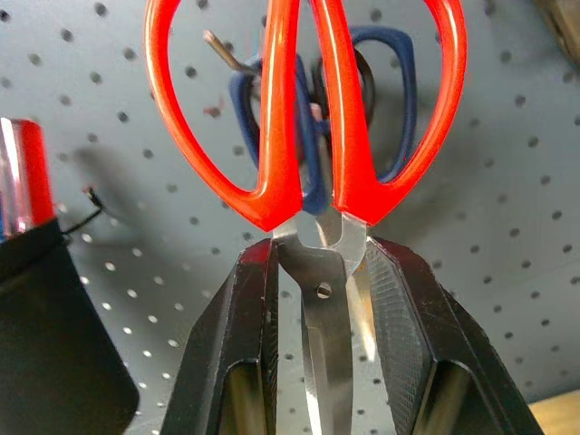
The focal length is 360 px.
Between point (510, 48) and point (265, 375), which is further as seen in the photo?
point (510, 48)

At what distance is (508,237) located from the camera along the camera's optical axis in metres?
0.23

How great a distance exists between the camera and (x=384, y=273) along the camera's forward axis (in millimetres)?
87

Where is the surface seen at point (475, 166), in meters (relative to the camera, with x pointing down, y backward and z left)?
(-0.033, -0.215, -0.115)

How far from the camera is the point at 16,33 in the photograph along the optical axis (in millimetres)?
210

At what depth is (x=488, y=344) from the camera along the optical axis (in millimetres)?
64

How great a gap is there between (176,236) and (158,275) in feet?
0.13

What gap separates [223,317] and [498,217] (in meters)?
0.22

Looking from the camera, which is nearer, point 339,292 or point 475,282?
point 339,292

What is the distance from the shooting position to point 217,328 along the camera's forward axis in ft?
0.23

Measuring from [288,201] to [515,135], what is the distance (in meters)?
0.18

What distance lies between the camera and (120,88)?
217 mm

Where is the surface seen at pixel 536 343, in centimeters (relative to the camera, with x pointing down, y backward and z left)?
(9.3, -26.6, -18.9)

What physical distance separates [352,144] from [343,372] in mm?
67

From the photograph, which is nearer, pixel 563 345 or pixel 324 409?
pixel 324 409

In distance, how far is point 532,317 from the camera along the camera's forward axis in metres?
0.26

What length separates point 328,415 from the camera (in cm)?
10.9
